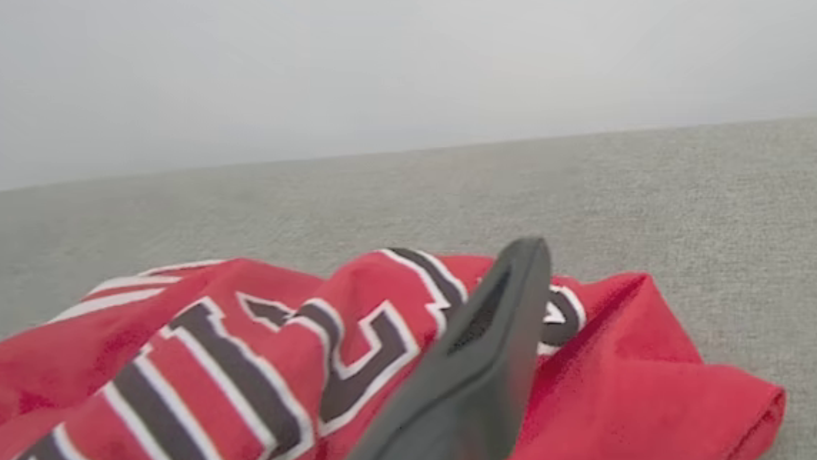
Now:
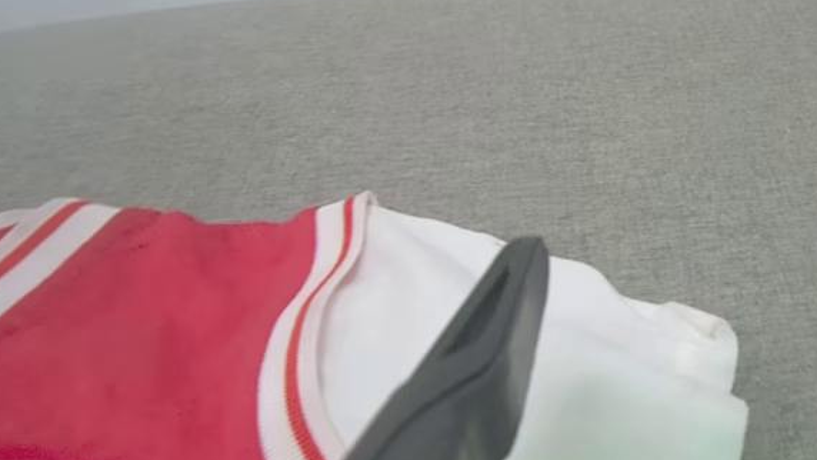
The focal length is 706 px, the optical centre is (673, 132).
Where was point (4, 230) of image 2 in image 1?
hidden
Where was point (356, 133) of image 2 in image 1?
[730, 242]
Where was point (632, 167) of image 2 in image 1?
out of view
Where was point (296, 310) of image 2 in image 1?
hidden
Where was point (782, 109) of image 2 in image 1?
out of view
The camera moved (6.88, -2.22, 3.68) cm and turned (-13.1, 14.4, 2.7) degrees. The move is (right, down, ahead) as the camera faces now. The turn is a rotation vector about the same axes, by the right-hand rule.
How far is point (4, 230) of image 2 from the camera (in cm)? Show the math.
In image 1: hidden, so can't triangulate
Depth by eye ≈ 20.7 cm
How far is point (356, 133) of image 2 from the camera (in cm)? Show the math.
In image 1: (730, 242)
Lens distortion: small
With the camera's turn undone = (730, 242) rotated by (13.1, -14.4, -2.7) degrees = (552, 81)
Disparity in x = 552 − 356 = 196 px
Pixels from centre = 552 − 673 = -121 px
Depth = (focal length × move right − pixels from centre × move ahead) ÷ disparity = (706 × 6.88 − (-121) × 3.68) ÷ 196 = (4857.28 − (-445.28)) ÷ 196 = 5302.56 ÷ 196 = 27.1 cm
